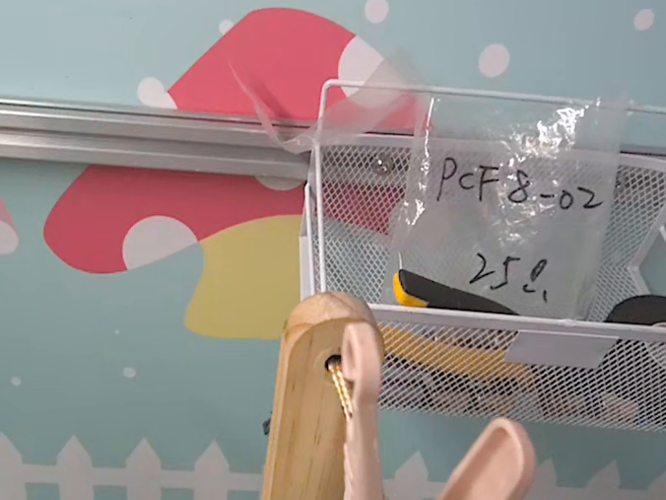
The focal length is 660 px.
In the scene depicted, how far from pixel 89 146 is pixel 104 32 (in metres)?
0.067

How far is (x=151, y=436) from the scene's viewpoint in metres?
0.549

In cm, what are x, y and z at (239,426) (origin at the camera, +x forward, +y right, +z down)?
(55.7, -8.3, 14.1)

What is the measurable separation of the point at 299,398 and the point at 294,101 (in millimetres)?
289

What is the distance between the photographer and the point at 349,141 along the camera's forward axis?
0.419m

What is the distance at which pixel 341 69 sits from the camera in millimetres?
438

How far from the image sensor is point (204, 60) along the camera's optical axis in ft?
1.390

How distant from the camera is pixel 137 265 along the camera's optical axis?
0.478 m

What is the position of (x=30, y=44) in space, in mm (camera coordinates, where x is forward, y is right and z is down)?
(403, -193, -120)

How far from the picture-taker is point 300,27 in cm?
42.3

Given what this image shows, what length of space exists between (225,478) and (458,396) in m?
0.285

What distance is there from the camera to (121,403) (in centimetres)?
53.0

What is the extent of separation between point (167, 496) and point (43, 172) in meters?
0.299

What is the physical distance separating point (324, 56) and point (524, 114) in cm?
12.8

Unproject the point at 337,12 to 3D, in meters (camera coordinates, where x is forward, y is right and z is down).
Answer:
(0.424, 0.000, -0.139)

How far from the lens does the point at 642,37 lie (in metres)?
0.459

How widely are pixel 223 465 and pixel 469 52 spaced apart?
37.3 cm

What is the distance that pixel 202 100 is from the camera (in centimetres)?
43.4
